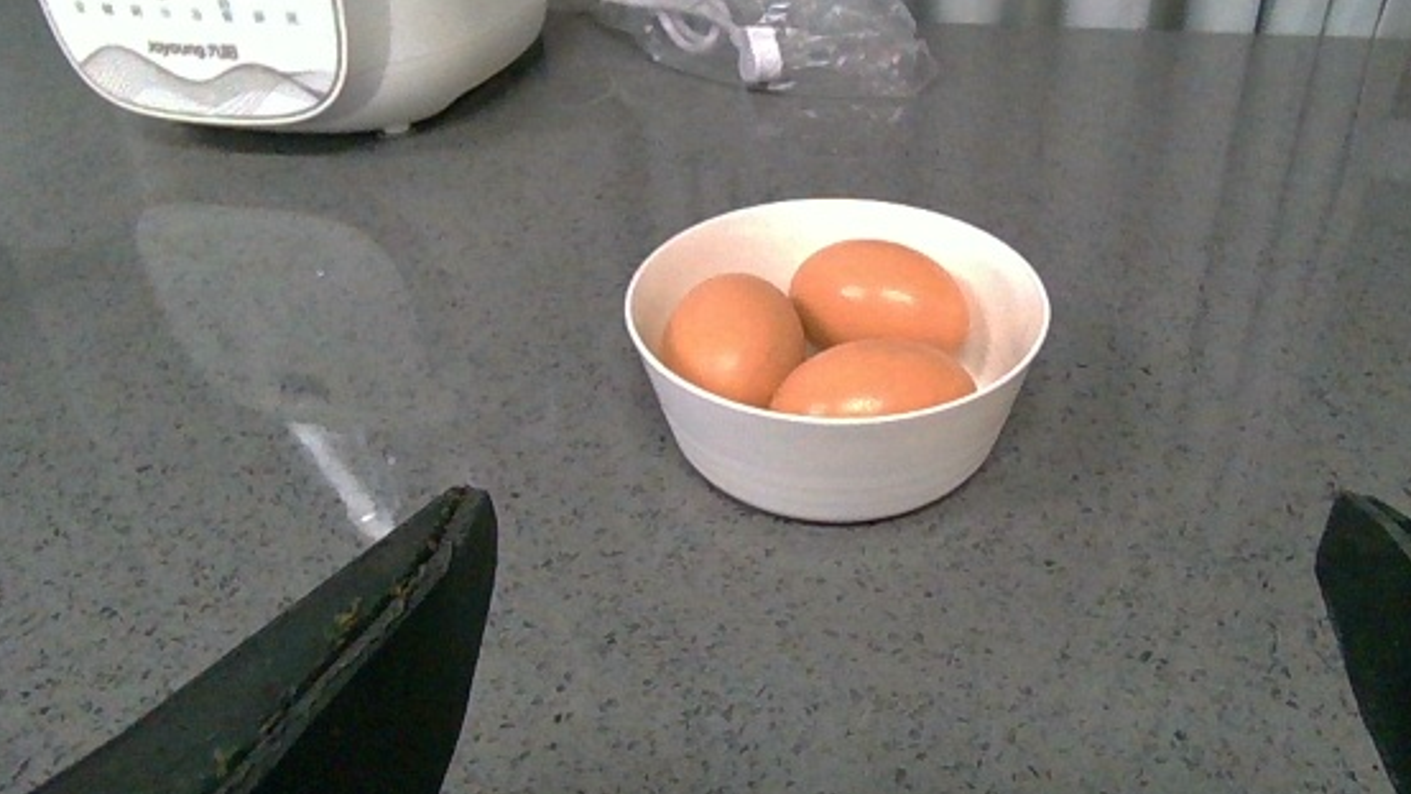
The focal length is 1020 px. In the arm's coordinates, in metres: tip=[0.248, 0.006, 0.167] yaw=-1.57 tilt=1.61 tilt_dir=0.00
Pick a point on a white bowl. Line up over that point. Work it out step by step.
White bowl: at (833, 471)
Where the gripper would land: below the picture
Gap right in the picture ≈ -0.005 m
Gap up in the picture ≈ 0.124 m
Picture right, in the arm's axes = (cos(yaw), sin(yaw)) = (cos(-1.57), sin(-1.57)) = (0.001, -1.000)
Picture up, in the arm's axes = (-sin(yaw), cos(yaw)) = (1.000, 0.001)
Move = gap right × picture right + gap up × picture up = -0.005 × (0.001, -1.000) + 0.124 × (1.000, 0.001) = (0.124, 0.005) m
Goal = tip + move = (0.248, 0.006) + (0.124, 0.005) = (0.372, 0.011) m
Length of the move = √(0.124² + 0.005²) = 0.124 m
Lined up before the move (within 0.02 m)? 0.124 ≥ 0.02, so no
